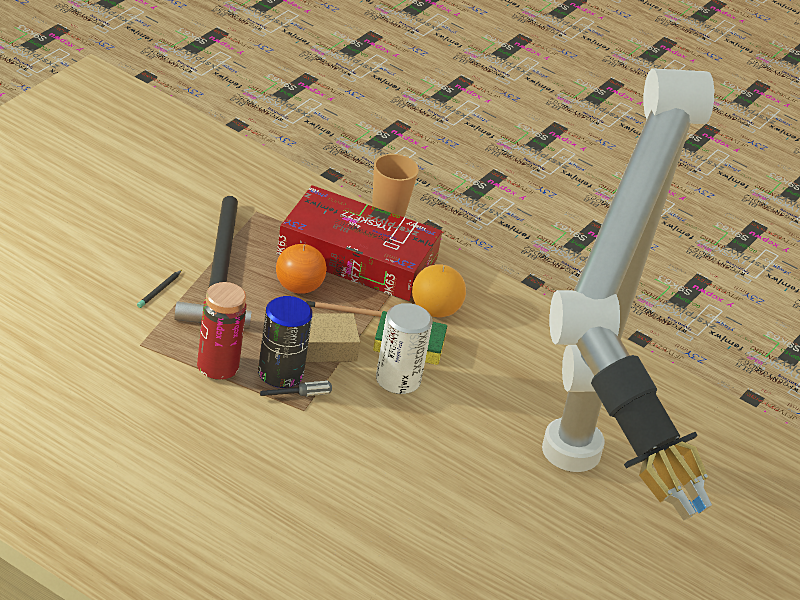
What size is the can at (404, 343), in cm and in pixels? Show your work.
True span ~ 13.3 cm
Edge pixels: (395, 393), (412, 304)
Apparent span = sqrt((412 - 395)**2 + (393 - 304)**2) = 91 px
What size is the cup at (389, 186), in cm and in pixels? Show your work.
True span ~ 9.1 cm
Edge pixels: (383, 209), (399, 155)
Apparent span = sqrt((399 - 383)**2 + (209 - 155)**2) = 56 px
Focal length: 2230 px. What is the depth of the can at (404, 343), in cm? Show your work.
Depth = focal length * true span / apparent span = 2230 * 13.3 / 91 = 325.9 cm
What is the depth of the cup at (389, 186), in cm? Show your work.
Depth = focal length * true span / apparent span = 2230 * 9.1 / 56 = 362.4 cm
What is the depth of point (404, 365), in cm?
315.8
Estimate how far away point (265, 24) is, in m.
5.12
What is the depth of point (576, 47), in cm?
522.9
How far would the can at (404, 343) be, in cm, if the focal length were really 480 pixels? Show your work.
Depth = focal length * true span / apparent span = 480 * 13.3 / 91 = 70.2 cm
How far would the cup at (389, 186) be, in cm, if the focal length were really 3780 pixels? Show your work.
Depth = focal length * true span / apparent span = 3780 * 9.1 / 56 = 614.2 cm
